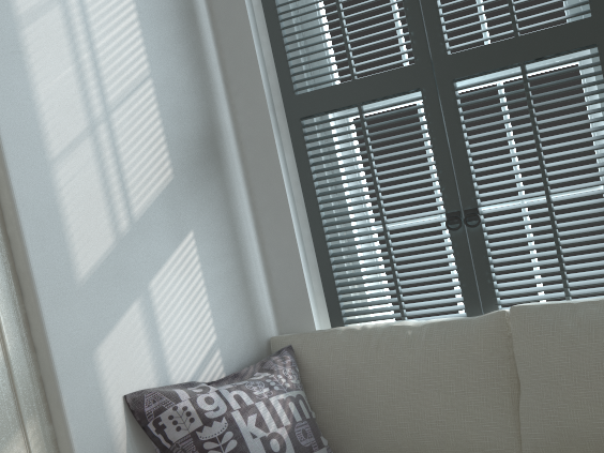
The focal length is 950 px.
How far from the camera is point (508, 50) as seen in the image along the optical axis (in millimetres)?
2143

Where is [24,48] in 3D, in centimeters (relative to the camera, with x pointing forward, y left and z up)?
(201, 57, 36)

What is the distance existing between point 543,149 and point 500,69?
0.69 ft

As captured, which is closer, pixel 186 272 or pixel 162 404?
pixel 162 404

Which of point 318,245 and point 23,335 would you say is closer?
point 23,335

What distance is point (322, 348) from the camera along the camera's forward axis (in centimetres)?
243

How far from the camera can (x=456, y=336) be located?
2228 mm

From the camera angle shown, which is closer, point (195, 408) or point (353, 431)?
point (195, 408)

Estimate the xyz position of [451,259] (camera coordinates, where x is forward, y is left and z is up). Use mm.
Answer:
(2300, -365, -81)

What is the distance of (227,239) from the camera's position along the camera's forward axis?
8.12 feet

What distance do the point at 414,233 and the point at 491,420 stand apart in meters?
0.49

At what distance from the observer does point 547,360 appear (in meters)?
2.08

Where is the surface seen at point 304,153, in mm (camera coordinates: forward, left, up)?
(2466, -8, 188)

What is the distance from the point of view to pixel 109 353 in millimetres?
2069

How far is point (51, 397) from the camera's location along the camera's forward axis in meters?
1.95

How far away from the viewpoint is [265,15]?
8.09 feet

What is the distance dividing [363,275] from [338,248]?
5.2 inches

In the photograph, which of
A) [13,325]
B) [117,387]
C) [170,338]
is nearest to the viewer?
[13,325]

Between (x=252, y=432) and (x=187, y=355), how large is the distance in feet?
0.87

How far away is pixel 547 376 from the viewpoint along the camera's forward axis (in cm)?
207

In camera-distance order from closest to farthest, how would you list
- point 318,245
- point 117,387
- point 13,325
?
point 13,325
point 117,387
point 318,245

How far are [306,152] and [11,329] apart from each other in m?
0.89

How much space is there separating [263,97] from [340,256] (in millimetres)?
465
